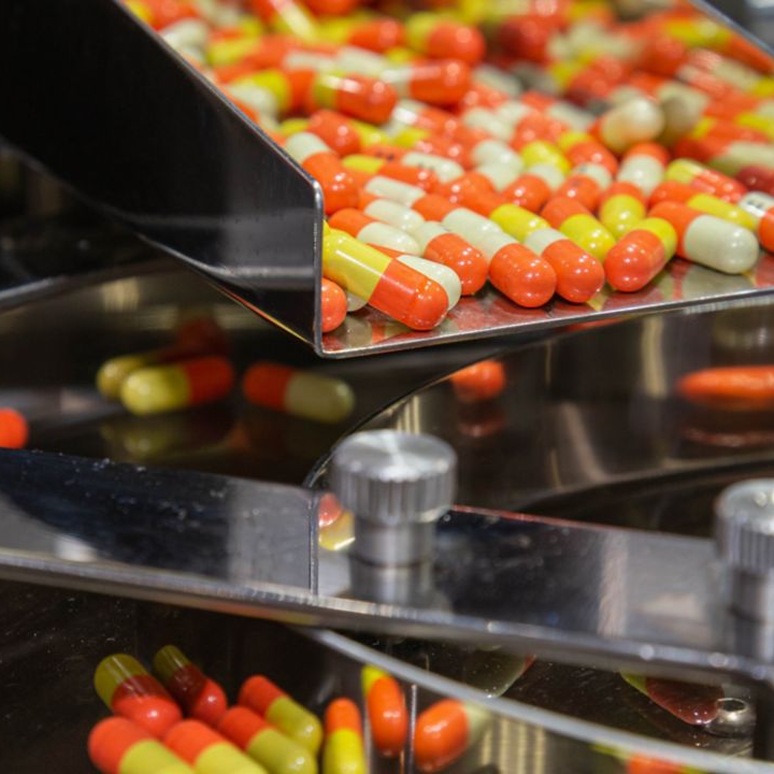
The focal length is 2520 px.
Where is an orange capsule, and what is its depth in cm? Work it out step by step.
Position in the image: (385, 711)
Edges: (374, 667), (395, 755)
Size in pixels = sqrt((395 - 374)**2 + (755 - 667)**2) = 90 px
True size ~ 1.3 cm
Depth = focal length * true size / size in pixels = 2520 * 1.3 / 90 = 36.4 cm
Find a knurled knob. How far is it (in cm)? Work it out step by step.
Position in the image: (393, 476)
Edges: (331, 471), (456, 481)
Size in pixels = sqrt((456 - 331)**2 + (481 - 471)**2) = 125 px
True size ~ 1.8 cm
Depth = focal length * true size / size in pixels = 2520 * 1.8 / 125 = 36.3 cm
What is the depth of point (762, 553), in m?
0.357
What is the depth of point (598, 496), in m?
0.510
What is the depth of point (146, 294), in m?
0.537
